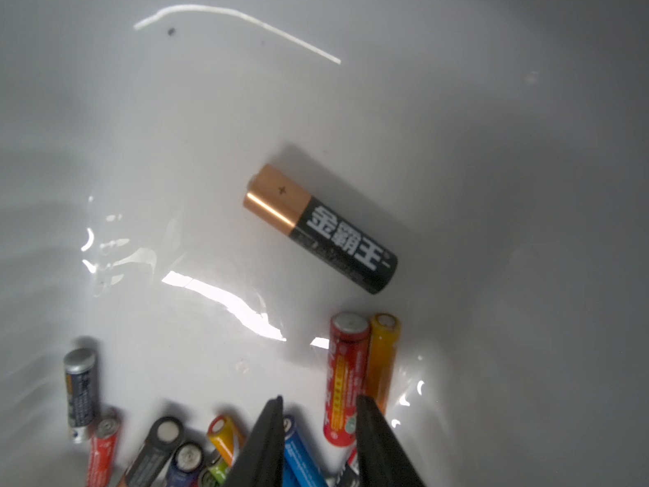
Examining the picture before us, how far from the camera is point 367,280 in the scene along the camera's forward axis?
3.45 inches

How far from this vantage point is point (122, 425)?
127 millimetres

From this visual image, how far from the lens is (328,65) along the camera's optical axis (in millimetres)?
77

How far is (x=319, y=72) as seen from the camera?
0.254 ft

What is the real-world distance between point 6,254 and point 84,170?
3.1 centimetres

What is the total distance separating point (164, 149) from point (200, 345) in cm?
7.1

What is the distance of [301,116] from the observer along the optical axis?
81mm

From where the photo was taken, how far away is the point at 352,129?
0.272ft

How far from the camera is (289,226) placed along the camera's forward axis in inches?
3.19

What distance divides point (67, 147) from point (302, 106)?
0.242ft

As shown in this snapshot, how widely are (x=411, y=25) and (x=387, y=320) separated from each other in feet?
0.275

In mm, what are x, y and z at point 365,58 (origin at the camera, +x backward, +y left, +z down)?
(-76, -11, -46)

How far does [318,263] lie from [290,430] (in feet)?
0.240

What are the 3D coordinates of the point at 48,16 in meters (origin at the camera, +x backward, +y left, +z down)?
(-0.071, 0.074, -0.056)

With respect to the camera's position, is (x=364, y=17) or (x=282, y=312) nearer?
(x=364, y=17)

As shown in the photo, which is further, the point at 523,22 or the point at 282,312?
the point at 282,312

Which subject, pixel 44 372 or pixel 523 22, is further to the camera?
pixel 44 372

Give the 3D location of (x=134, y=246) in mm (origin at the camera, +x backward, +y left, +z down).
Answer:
(-96, 68, 1)

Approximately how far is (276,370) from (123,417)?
0.266 ft

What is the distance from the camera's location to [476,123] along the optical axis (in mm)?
82

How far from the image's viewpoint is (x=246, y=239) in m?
0.095
